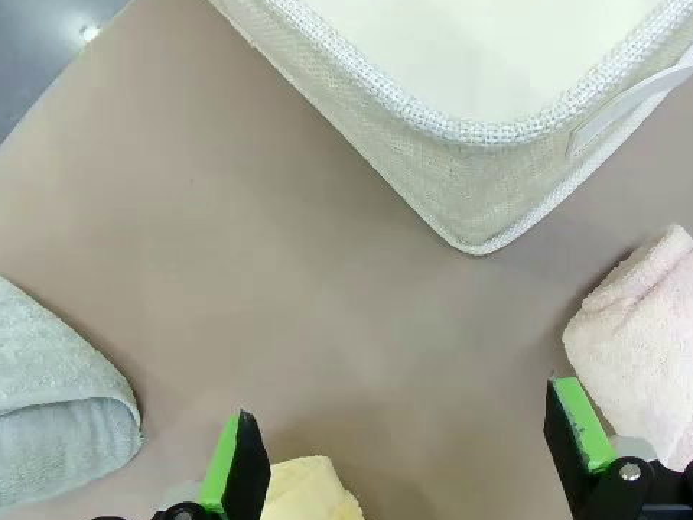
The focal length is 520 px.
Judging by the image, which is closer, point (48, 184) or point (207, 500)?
point (207, 500)

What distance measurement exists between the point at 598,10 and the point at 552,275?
147mm

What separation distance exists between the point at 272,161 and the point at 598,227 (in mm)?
167

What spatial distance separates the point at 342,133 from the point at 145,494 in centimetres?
22.9

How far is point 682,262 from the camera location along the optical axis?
0.167m

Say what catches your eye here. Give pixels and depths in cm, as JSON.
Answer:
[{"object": "pink roll", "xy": [685, 350], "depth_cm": 15.3}]

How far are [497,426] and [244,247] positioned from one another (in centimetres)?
15.4

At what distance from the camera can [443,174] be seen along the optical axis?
0.139 m

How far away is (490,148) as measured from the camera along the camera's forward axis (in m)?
0.108

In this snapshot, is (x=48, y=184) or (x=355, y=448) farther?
(x=48, y=184)

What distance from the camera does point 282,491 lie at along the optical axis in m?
0.196

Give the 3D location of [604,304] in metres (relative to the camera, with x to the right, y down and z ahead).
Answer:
(0.096, 0.017, 0.180)

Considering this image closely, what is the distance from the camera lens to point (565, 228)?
0.232m

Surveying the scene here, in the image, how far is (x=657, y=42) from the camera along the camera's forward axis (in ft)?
0.332

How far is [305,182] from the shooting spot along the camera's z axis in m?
0.263

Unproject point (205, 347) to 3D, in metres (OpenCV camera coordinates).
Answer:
(-0.074, 0.046, 0.266)

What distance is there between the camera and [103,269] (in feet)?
0.940
